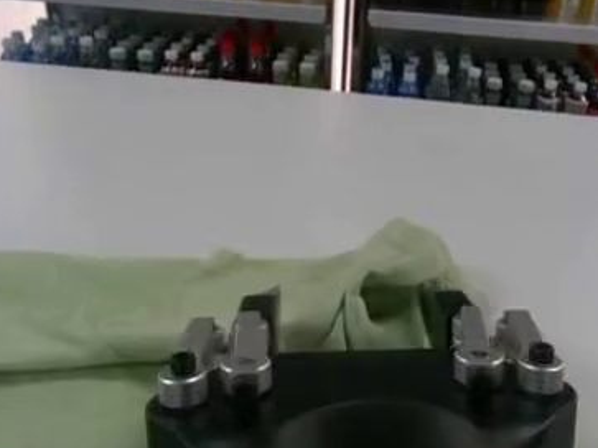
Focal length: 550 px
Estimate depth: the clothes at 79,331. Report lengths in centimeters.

29.2 centimeters

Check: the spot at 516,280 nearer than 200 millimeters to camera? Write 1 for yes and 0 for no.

0

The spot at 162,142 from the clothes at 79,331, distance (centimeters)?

23.9 centimeters

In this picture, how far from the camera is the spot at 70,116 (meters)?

0.539 meters

